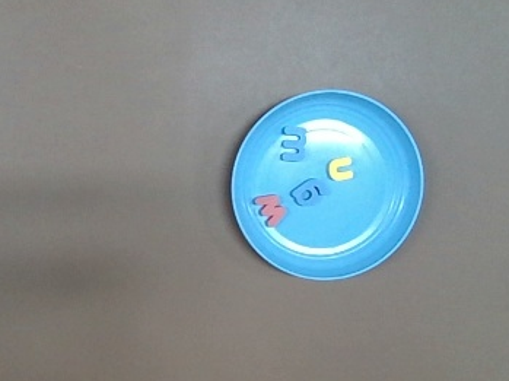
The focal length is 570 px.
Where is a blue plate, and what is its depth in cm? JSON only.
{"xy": [328, 174], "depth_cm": 59.8}
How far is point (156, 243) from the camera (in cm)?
61.8
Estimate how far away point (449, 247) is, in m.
0.61
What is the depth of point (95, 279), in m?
0.63
